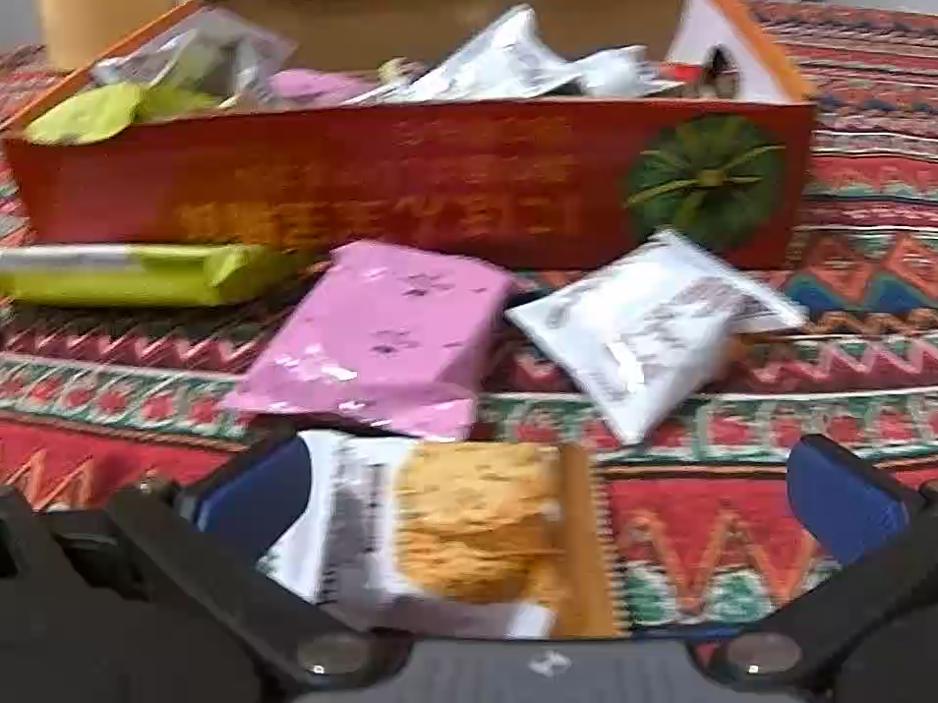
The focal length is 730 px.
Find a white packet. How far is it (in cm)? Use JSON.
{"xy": [647, 333], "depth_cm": 21.2}
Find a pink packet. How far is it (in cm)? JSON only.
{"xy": [381, 342], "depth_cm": 21.1}
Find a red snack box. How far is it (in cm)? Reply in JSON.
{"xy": [403, 188], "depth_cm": 25.2}
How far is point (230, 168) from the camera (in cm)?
24.5
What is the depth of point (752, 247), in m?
0.268
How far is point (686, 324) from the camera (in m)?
0.212
